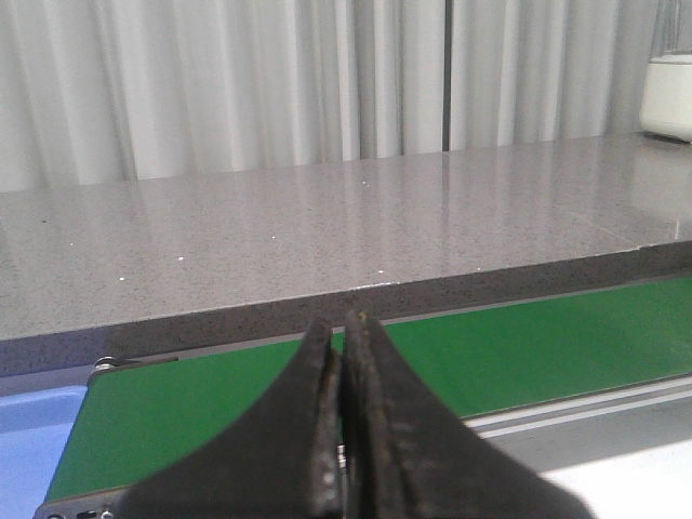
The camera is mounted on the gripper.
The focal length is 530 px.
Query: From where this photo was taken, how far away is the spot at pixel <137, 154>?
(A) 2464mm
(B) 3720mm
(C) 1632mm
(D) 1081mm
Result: D
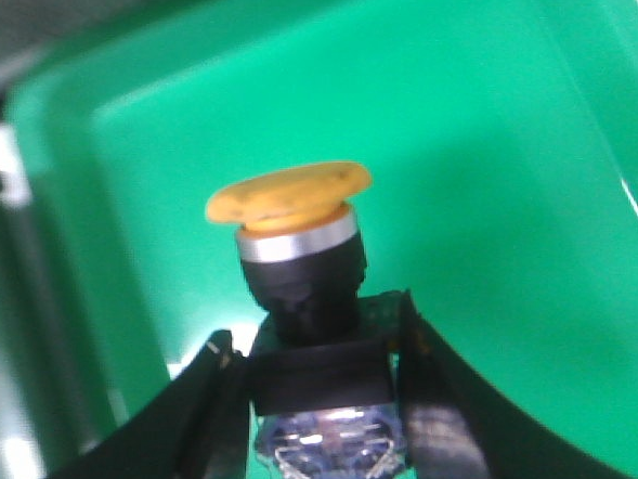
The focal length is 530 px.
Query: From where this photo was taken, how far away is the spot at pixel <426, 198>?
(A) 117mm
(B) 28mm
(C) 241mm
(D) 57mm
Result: C
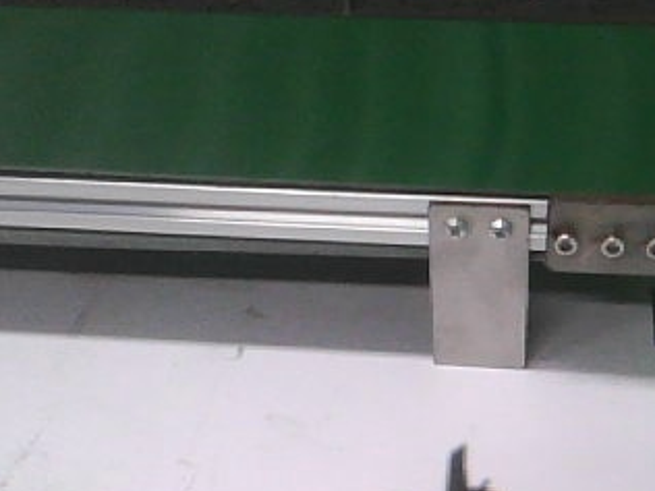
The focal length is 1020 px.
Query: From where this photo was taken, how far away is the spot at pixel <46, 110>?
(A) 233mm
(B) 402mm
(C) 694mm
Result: B
